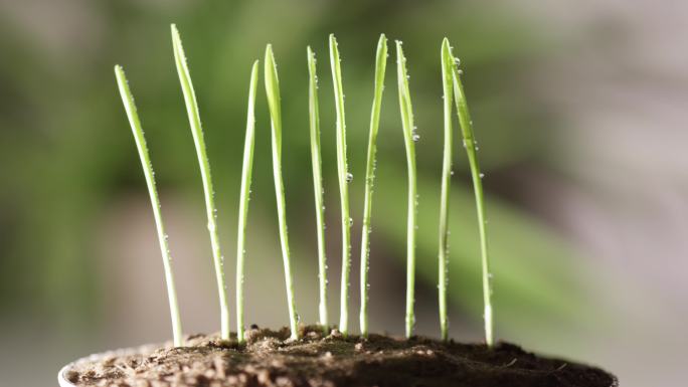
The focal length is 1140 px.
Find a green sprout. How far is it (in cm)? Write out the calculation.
Position in the image: (204, 178)
Edges: (174, 27), (228, 338)
Size in the image = √((228 - 174)² + (338 - 27)²) = 316 px
Physical size ≈ 7.3 cm
Depth = focal length × physical size / size in the image = 1140 × 7.3 / 316 = 26.3 cm
